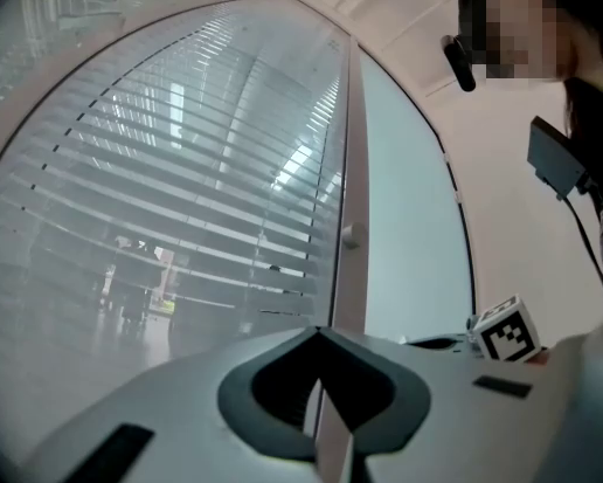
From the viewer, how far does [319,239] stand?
0.211 metres

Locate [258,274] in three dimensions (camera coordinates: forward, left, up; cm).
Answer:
(16.5, 4.1, -3.1)

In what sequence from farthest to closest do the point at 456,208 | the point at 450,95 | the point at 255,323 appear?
the point at 450,95, the point at 456,208, the point at 255,323

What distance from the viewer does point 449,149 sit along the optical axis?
1.161m

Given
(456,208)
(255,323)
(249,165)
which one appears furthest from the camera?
(456,208)

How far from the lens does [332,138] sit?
0.268m

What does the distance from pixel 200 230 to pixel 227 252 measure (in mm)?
31

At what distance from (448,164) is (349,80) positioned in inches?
40.49

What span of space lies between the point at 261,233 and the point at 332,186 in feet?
0.391

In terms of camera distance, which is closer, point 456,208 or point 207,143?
point 207,143

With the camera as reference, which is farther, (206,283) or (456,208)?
(456,208)

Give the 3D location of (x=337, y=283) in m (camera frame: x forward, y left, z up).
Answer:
(0.185, -0.038, -0.046)

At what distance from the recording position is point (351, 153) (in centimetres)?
26.1

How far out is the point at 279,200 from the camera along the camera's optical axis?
20.2 centimetres

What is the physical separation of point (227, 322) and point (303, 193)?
16.5 cm

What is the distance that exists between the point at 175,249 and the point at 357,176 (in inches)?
9.85

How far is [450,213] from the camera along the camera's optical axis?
2.292 feet

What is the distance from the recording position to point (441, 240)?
1.892ft

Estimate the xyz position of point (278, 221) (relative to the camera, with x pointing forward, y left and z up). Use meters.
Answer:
(0.195, 0.025, 0.022)

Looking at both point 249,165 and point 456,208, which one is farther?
point 456,208

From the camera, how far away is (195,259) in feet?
0.480

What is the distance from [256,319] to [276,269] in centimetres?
5.1

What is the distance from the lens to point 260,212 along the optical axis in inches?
7.35
